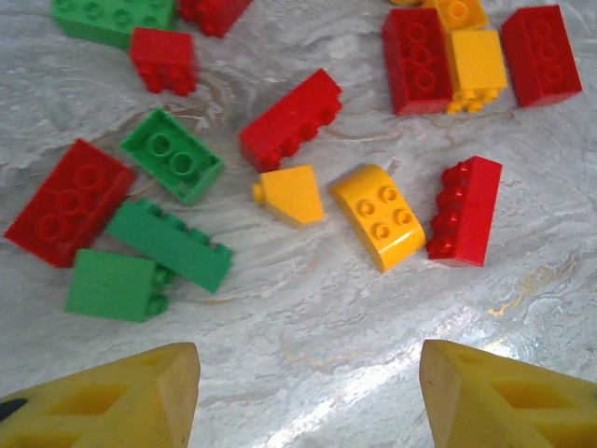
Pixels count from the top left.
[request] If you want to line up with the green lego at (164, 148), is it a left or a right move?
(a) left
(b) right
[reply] (a)
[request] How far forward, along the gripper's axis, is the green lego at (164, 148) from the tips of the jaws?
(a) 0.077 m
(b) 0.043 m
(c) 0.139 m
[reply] (c)
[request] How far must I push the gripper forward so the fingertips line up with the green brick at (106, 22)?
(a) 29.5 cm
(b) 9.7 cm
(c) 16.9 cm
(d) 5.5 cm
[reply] (c)
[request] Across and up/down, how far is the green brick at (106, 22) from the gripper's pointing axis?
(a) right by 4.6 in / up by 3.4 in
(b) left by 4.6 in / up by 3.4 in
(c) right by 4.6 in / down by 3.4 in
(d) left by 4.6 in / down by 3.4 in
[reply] (b)
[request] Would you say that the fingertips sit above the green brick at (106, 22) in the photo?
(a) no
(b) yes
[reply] (a)
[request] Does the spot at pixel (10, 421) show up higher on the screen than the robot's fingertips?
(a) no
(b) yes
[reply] (a)
